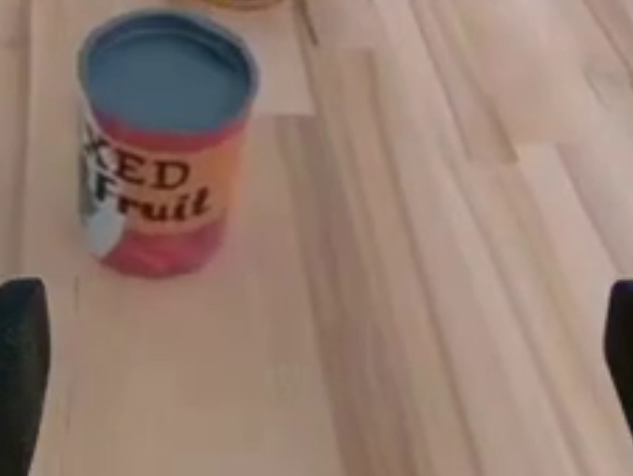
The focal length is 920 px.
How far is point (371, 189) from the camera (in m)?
0.413
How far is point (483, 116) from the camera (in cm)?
46.1
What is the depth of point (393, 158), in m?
0.430
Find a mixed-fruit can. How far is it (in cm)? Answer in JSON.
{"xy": [166, 144], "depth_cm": 31.1}
